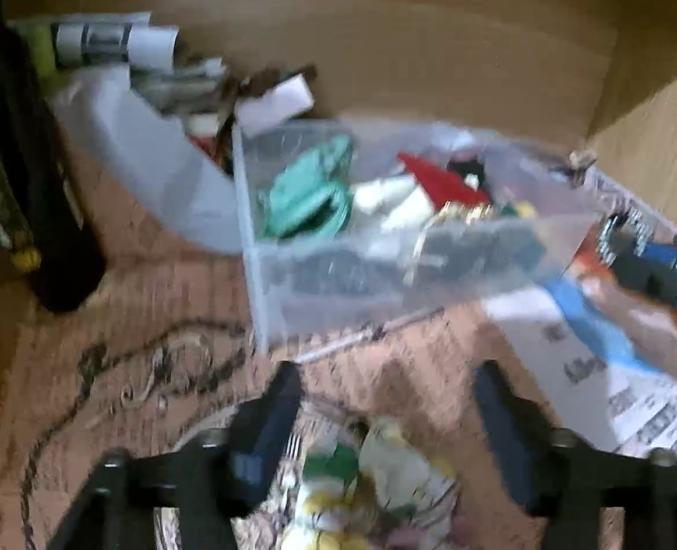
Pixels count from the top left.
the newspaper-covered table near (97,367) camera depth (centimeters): 18.4
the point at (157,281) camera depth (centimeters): 24.3
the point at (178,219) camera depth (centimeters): 27.2
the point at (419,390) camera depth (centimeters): 18.9
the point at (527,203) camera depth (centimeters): 29.5
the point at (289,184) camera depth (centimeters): 21.3
